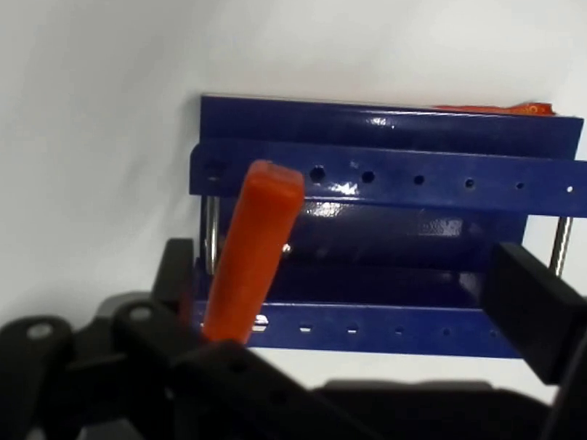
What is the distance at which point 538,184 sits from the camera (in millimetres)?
235

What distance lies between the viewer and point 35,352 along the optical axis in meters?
0.09

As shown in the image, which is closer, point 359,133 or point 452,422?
point 452,422

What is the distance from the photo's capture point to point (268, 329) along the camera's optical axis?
0.816 ft

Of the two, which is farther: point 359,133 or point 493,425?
point 359,133

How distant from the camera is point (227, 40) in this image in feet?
0.85

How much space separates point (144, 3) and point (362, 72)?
0.11 meters

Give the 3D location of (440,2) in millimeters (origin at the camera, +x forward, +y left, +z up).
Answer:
(273, -72, 108)

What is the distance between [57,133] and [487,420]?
0.774ft

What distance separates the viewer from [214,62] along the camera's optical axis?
26.0 cm

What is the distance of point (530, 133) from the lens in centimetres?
25.8

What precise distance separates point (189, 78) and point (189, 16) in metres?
0.03

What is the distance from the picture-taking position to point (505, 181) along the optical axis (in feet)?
0.77

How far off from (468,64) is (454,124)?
0.145 feet

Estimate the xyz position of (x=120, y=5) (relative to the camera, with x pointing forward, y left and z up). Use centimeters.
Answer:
(24.9, 8.2, 10.2)

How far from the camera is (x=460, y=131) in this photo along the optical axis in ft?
0.84

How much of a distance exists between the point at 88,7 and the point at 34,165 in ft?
0.27

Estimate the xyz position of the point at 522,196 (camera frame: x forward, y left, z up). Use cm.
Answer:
(23.6, -9.7, 1.0)

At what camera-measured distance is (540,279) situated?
0.450 feet
